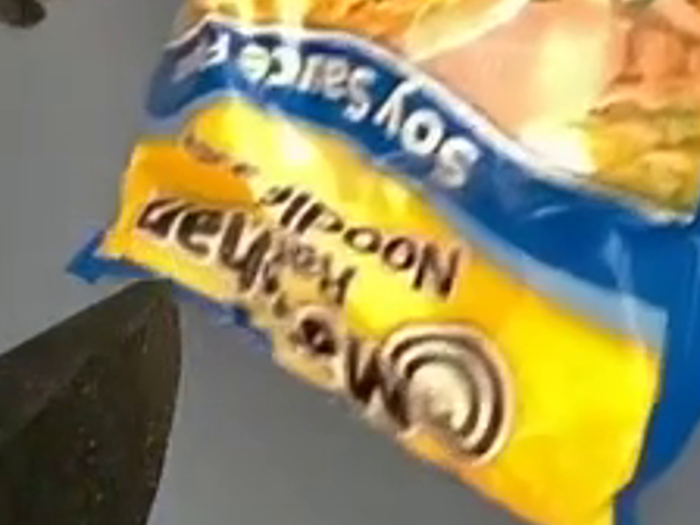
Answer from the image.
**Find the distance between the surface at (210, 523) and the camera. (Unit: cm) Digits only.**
21.7

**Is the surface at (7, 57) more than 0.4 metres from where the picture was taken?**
nope

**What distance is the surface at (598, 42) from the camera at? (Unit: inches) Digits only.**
5.9

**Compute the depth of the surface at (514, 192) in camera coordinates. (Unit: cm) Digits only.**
15.4

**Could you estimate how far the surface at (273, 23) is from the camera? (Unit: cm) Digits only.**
18.1

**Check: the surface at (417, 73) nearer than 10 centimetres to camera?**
nope

